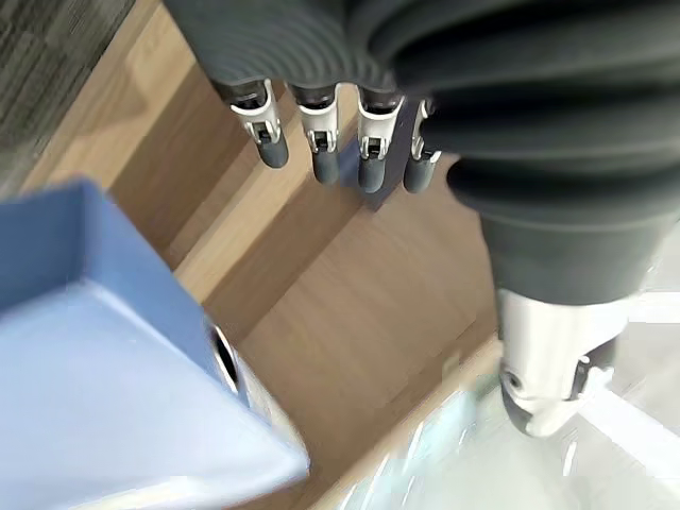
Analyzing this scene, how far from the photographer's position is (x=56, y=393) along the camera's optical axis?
3.64 inches

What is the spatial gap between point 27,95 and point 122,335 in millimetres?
788

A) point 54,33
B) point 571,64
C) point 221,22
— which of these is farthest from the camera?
point 54,33

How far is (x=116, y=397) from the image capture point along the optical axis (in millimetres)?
101

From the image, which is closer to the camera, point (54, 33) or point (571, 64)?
point (571, 64)

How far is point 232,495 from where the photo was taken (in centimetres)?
18.0

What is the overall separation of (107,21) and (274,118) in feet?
2.303

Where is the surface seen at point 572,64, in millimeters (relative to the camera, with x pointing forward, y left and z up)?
(41, -28, 26)

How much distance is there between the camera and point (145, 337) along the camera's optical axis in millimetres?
87

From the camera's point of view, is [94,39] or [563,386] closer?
[563,386]

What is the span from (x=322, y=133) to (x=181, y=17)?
0.089 meters

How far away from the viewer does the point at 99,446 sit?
0.373 feet

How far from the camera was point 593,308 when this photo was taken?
0.060 meters

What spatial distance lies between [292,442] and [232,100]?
172mm

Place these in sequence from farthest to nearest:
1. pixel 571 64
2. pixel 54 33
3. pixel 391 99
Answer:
pixel 54 33 > pixel 391 99 > pixel 571 64

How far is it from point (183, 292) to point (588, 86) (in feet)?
0.402

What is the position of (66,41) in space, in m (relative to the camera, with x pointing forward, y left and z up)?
(0.571, 0.483, 0.400)

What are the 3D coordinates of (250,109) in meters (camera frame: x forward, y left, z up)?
(0.130, 0.037, 0.064)

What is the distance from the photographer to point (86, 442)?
110 millimetres

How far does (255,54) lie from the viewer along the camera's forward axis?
0.235 ft

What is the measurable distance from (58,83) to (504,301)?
2.778 ft

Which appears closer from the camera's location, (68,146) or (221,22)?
(221,22)

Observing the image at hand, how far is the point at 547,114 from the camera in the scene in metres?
0.046
